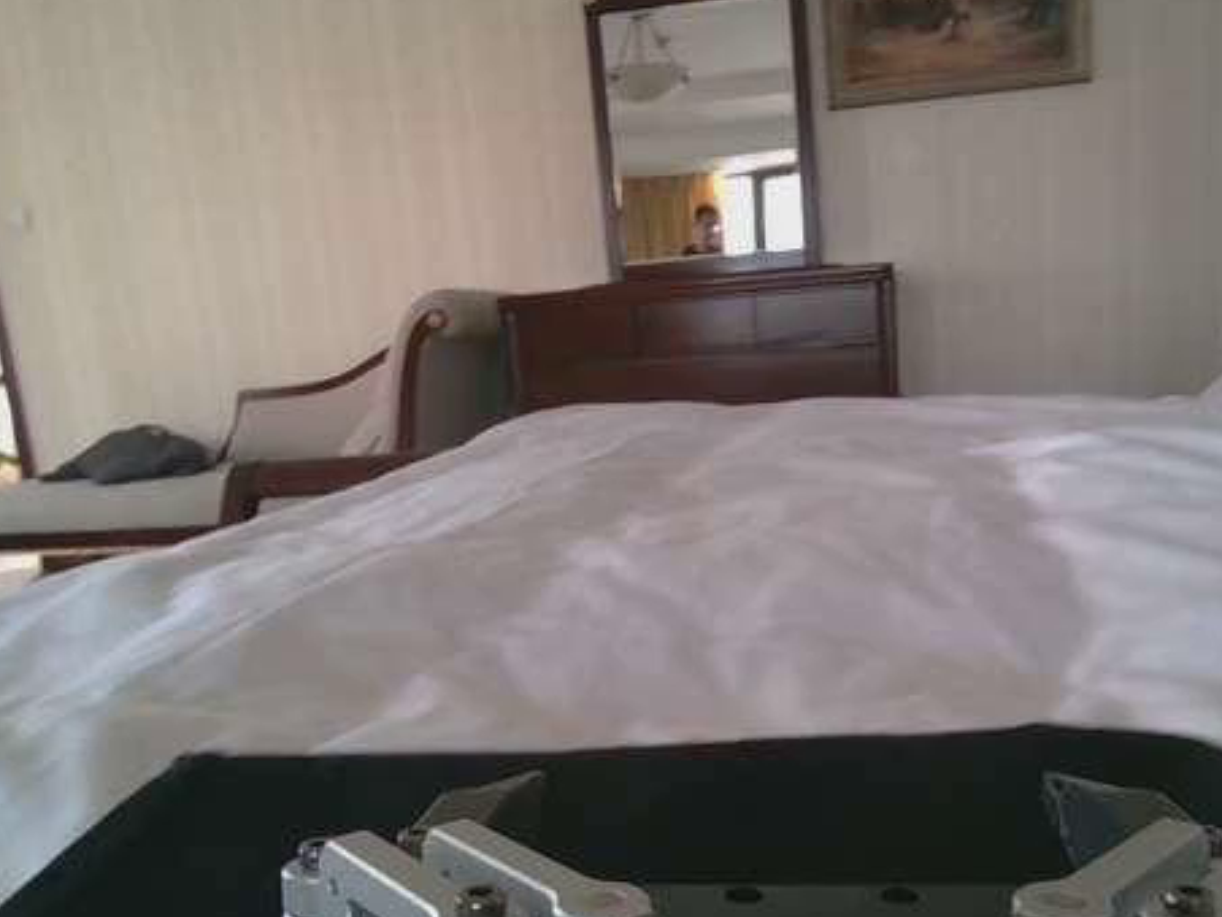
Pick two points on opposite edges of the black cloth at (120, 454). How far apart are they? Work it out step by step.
True size ≈ 46.8 cm
Endpoints: (64, 462), (201, 445)
Apparent size = √((201 - 64)² + (462 - 445)²) = 138 px
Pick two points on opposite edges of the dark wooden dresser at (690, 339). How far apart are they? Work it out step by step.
True size ≈ 114.4 cm
Endpoints: (508, 350), (894, 327)
Apparent size = √((894 - 508)² + (350 - 327)²) = 387 px
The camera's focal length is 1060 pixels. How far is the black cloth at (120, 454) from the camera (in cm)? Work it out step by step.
Distance from the camera = focal length · true size / apparent size = 1060 · 46.8 / 138 = 359.5 cm
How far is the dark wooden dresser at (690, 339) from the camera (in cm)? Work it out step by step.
Distance from the camera = focal length · true size / apparent size = 1060 · 114.4 / 387 = 313.3 cm
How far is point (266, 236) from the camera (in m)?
3.681
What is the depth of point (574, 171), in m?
3.484
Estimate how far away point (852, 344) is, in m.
3.022
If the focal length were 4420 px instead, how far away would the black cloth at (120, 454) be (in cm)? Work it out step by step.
Distance from the camera = focal length · true size / apparent size = 4420 · 46.8 / 138 = 1499.0 cm
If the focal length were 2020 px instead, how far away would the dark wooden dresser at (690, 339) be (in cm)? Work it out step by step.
Distance from the camera = focal length · true size / apparent size = 2020 · 114.4 / 387 = 597.1 cm
